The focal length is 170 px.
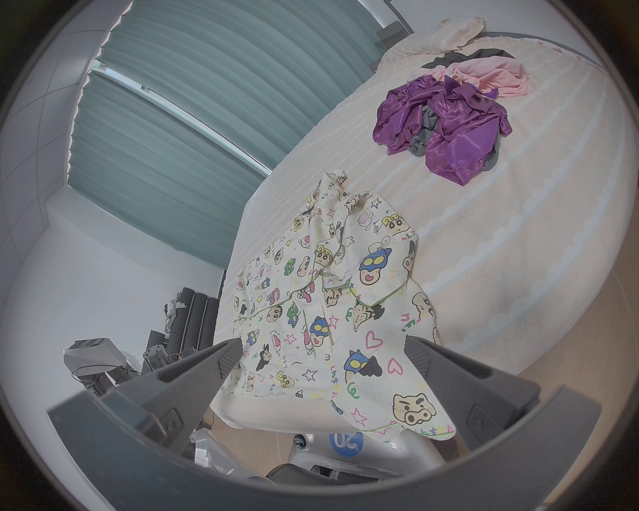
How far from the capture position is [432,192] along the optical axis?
238 millimetres

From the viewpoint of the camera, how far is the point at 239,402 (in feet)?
1.10

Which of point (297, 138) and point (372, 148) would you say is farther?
point (297, 138)

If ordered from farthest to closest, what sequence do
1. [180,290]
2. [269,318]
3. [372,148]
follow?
[180,290], [372,148], [269,318]

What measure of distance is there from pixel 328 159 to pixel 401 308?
0.58 metres

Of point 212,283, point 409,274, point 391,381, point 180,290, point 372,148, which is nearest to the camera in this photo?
point 391,381

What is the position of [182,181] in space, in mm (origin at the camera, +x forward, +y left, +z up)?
(1412, 1434, 777)

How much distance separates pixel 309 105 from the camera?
3.935ft

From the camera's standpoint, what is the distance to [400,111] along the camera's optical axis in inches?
9.99

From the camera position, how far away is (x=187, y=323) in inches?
63.35

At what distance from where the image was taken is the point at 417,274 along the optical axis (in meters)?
0.21

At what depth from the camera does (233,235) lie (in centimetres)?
211.0

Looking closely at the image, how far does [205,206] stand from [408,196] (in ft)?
6.86

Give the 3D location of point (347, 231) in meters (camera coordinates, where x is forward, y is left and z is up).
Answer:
(0.311, -0.051, 0.044)

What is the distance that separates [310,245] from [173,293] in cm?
236.1

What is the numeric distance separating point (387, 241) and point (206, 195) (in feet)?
6.59

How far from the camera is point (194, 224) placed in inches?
71.75

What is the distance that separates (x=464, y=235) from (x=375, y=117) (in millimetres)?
551

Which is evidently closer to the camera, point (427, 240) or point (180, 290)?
point (427, 240)

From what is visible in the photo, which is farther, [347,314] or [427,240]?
[347,314]

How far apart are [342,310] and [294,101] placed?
1.68 metres

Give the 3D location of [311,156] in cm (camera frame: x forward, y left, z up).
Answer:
(74.9, 4.1, 47.1)

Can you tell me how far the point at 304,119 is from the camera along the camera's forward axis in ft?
4.21
